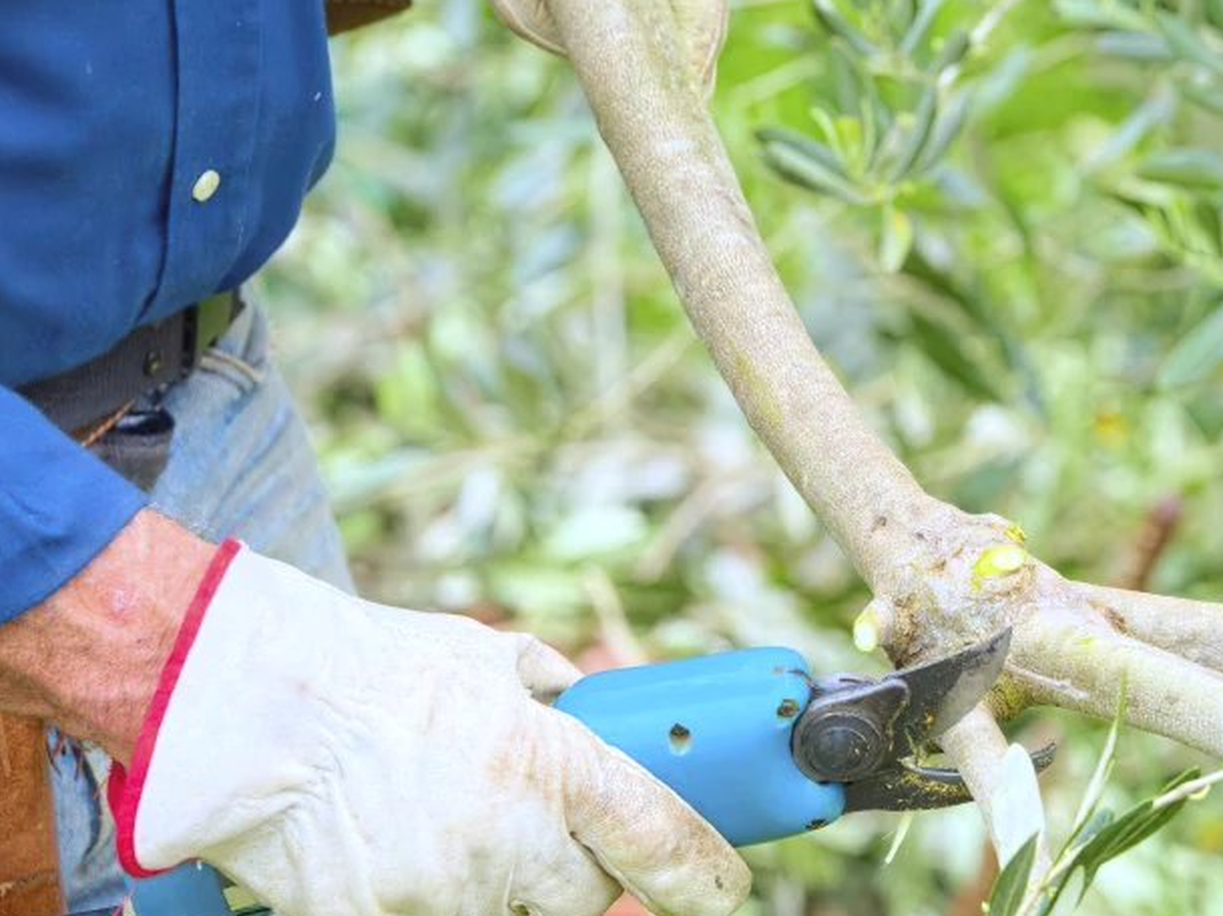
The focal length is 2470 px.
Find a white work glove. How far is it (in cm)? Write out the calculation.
Position in the image: (396, 778)
Edge pixels: (155, 702), (744, 894)
Span in pixels = sqrt((744 - 155)^2 + (894 - 702)^2) = 620 px
Actual span ≈ 19.7 cm
Depth = focal length * actual span / span in pixels = 2470 * 19.7 / 620 = 78.5 cm
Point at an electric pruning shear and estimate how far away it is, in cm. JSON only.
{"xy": [699, 754], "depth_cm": 81.8}
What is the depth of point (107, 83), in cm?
80.9
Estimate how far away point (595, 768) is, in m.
0.80
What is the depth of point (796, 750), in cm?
82.3
